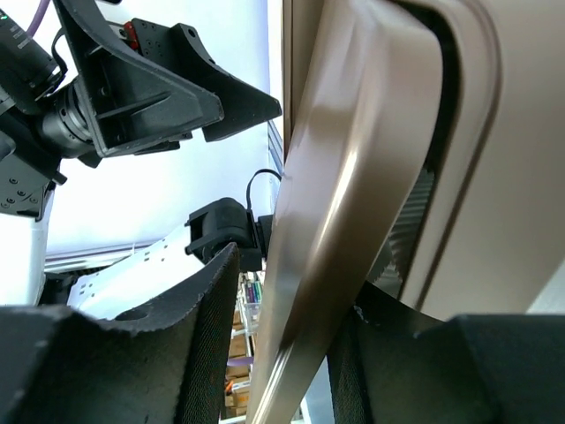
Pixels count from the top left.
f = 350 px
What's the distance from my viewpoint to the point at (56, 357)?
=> 3.4 centimeters
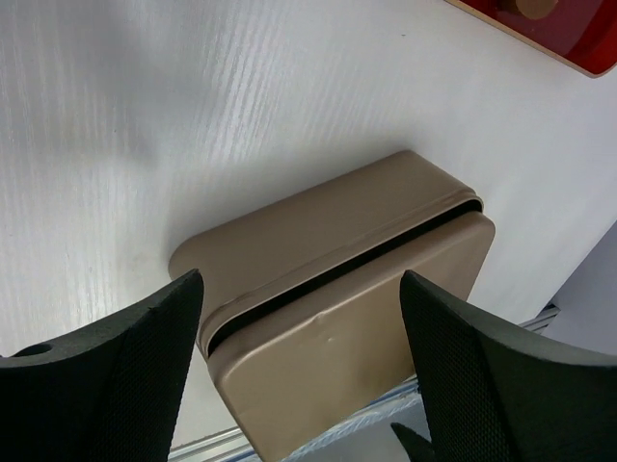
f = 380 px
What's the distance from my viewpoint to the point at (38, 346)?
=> 7.5 centimeters
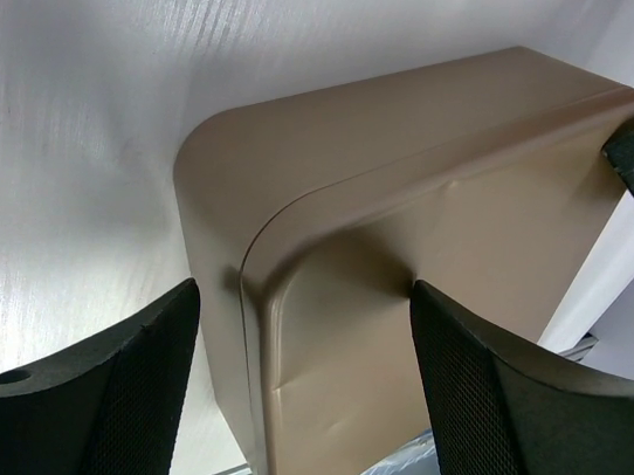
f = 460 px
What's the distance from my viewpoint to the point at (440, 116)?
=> 15.1 centimeters
